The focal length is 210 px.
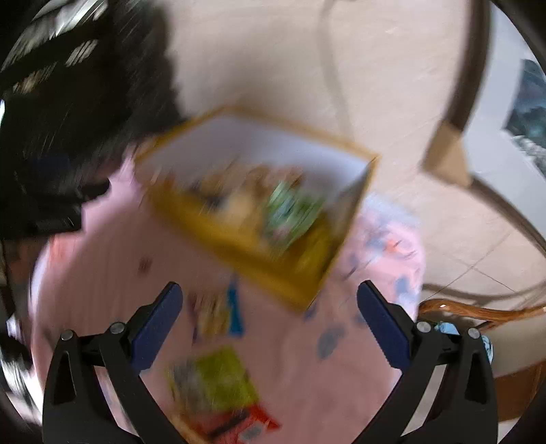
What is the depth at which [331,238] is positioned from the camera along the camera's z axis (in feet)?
0.876

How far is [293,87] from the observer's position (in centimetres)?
32.0

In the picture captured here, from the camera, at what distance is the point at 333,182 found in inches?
14.25

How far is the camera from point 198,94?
407 millimetres

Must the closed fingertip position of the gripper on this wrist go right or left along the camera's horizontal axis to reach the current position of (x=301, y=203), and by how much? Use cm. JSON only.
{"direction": "right", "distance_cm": 3.9}

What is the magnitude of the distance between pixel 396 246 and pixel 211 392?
1.188ft

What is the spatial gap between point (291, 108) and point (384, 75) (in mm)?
185

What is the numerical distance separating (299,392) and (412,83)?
46.2cm

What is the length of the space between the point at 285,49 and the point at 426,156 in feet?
0.997

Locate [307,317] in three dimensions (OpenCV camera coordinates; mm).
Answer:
(49, 125, 257)

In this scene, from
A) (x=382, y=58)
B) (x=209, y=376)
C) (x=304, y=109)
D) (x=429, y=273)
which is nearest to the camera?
(x=209, y=376)

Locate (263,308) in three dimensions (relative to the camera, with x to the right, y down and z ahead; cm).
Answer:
(-1.0, 11.4, 26.4)

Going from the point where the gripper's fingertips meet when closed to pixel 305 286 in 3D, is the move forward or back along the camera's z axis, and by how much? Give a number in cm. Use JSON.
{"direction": "forward", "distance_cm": 4.6}

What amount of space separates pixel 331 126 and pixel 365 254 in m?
0.235

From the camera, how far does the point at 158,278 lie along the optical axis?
282 millimetres

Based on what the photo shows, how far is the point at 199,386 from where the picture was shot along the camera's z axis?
0.591 ft

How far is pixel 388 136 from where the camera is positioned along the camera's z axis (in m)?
0.306

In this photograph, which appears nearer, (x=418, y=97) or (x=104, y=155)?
(x=418, y=97)

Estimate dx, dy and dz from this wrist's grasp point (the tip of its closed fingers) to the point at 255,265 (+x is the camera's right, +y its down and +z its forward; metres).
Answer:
(-0.017, 0.006, 0.081)

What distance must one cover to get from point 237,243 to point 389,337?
0.155 meters

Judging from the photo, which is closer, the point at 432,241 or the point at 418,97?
the point at 418,97

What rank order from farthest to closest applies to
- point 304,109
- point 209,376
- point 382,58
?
point 304,109 → point 382,58 → point 209,376

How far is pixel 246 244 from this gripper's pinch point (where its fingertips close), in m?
0.063

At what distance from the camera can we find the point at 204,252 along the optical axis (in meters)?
0.311

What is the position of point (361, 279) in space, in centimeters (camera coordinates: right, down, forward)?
(13.9, 8.6, 29.1)

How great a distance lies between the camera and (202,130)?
0.377 meters

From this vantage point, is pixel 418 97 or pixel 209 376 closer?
pixel 209 376
